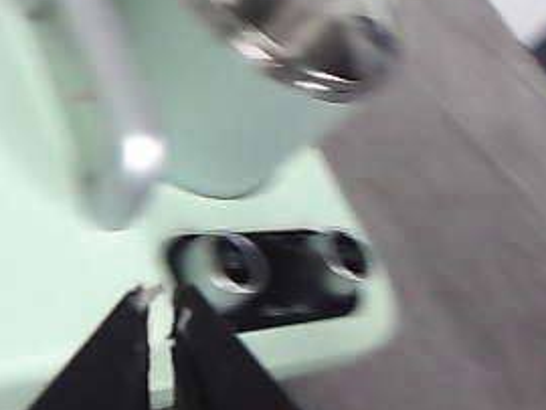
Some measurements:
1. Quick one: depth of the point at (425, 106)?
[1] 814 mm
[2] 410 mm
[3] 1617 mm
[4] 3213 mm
[1]
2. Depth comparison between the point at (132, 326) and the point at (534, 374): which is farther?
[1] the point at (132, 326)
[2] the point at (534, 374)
[2]
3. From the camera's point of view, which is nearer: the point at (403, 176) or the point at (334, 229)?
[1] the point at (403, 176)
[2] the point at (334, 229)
[2]
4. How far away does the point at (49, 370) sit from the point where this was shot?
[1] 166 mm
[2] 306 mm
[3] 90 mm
[2]
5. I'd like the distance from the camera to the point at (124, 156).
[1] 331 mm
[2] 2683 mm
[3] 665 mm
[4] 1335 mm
[1]
